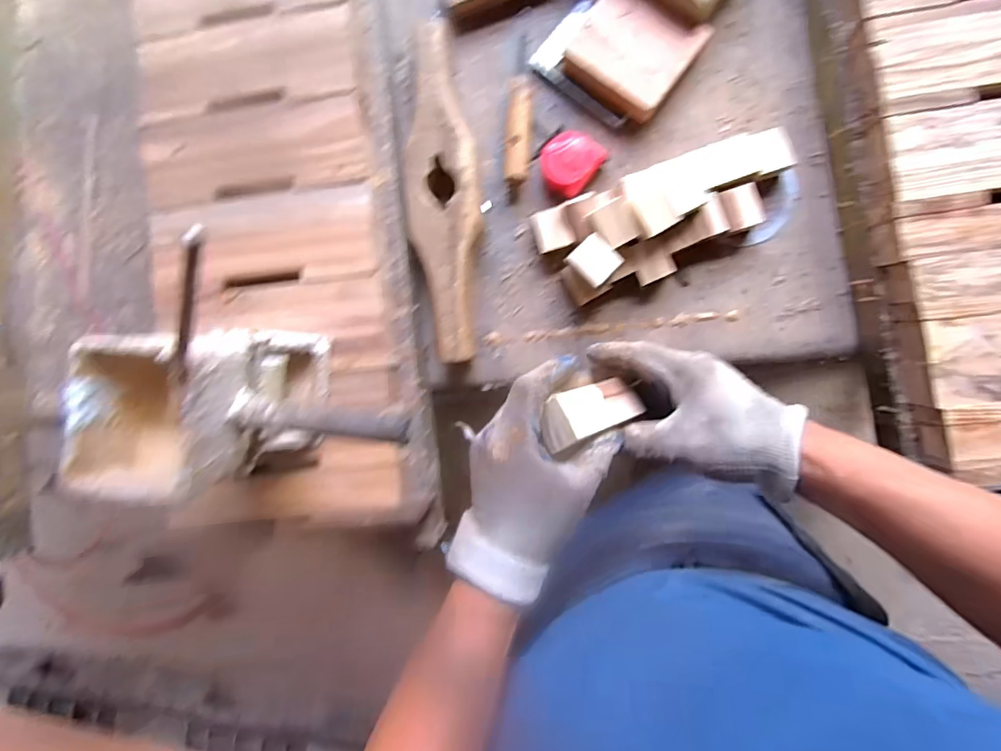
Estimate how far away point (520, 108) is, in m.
0.598
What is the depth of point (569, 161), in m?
0.576
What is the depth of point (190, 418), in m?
0.391
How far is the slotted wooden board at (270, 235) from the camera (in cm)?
54.7
